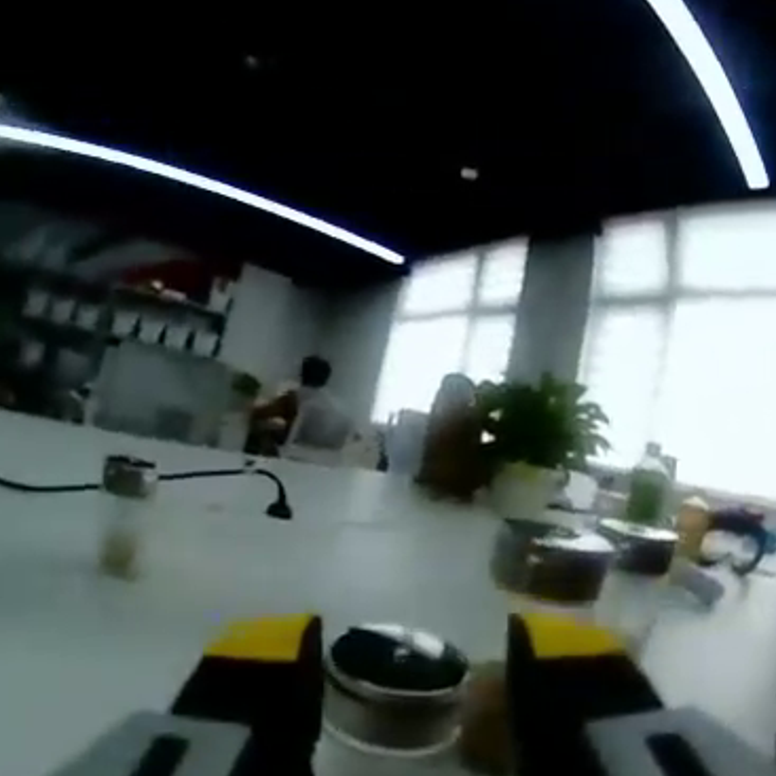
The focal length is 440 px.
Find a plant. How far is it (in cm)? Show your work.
Position in the image: (544, 426)
Edge pixels: (483, 423), (606, 420)
Span in the image = sqrt((606 - 483)^2 + (423 - 420)^2) = 123 px
Physical span: about 31.1 cm
Depth = focal length * physical span / span in the image = 440 * 31.1 / 123 = 111.3 cm
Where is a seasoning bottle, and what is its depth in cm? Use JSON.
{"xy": [125, 478], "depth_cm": 25.8}
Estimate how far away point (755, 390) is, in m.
1.876
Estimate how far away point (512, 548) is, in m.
0.177
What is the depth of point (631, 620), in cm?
20.6
